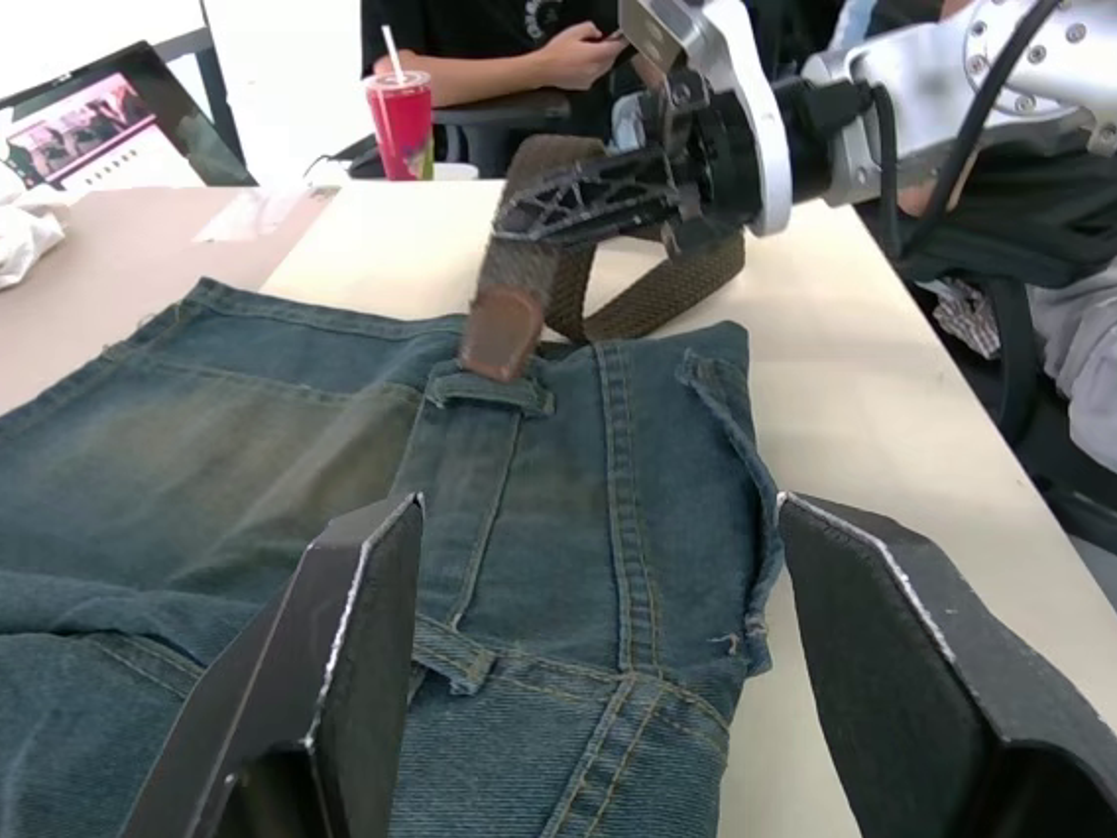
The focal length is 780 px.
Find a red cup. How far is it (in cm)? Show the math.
Position in the image: (398, 122)
Edges: (368, 103), (431, 103)
Size in pixels = 431 − 368 = 63 px
True size ≈ 8.1 cm
Distance from the camera = focal length × true size ÷ size in pixels = 780 × 8.1 ÷ 63 = 100.3 cm
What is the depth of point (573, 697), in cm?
22.0
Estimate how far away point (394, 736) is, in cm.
7.8
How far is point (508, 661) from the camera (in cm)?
23.5
